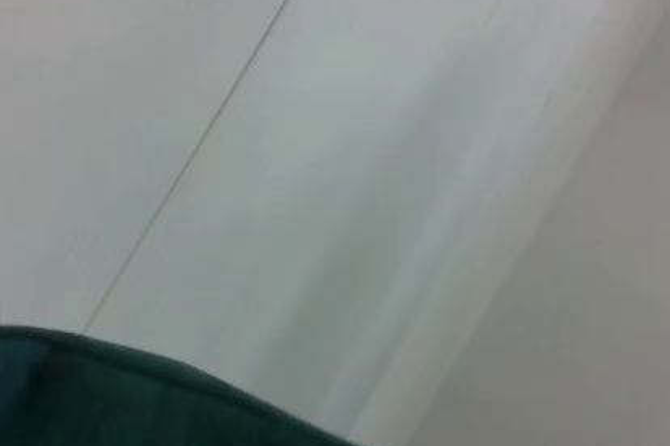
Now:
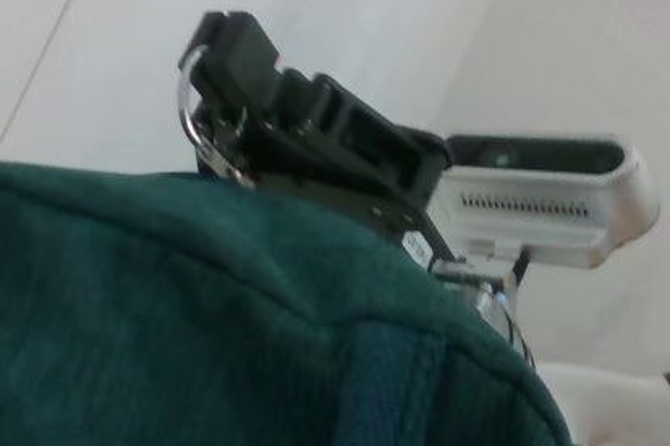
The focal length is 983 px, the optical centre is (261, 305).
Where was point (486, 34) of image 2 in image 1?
[583, 181]
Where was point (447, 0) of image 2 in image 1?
[548, 149]
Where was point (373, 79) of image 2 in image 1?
[470, 223]
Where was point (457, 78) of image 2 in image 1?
[551, 222]
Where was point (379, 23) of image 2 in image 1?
[482, 170]
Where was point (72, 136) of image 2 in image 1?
[183, 276]
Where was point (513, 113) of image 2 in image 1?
[608, 262]
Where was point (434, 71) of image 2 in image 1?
[529, 216]
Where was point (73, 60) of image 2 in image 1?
[194, 205]
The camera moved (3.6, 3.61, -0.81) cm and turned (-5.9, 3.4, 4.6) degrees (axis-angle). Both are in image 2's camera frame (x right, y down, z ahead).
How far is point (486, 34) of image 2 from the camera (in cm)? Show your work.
Match in image 1: (583, 181)
Lens distortion: small
Corrected for the turn = (583, 181) rotated by (5.9, -3.4, -4.6) degrees = (510, 56)
Shift in x = 510 - 486 = 24 px
Pixels from centre = 510 - 261 = 249 px
Depth = (focal length × move right - pixels from centre × move ahead) / shift = (983 × 3.6 - 249 × (-0.81)) / 24 = (3538.8 - (-201.69)) / 24 = 3740.49 / 24 = 155.9 cm
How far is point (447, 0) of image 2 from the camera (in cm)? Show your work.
Match in image 1: (548, 149)
Lens distortion: small
Corrected for the turn = (548, 149) rotated by (5.9, -3.4, -4.6) degrees = (474, 26)
Shift in x = 474 - 447 = 27 px
Pixels from centre = 474 - 261 = 213 px
Depth = (focal length × move right - pixels from centre × move ahead) / shift = (983 × 3.6 - 213 × (-0.81)) / 27 = (3538.8 - (-172.53)) / 27 = 3711.33 / 27 = 137.5 cm
